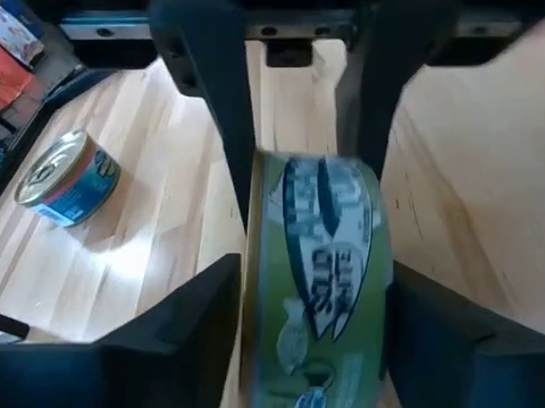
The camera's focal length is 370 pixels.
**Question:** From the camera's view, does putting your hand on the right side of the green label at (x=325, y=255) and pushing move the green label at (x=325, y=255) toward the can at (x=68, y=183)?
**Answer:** Yes.

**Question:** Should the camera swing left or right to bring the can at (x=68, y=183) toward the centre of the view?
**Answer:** Left.

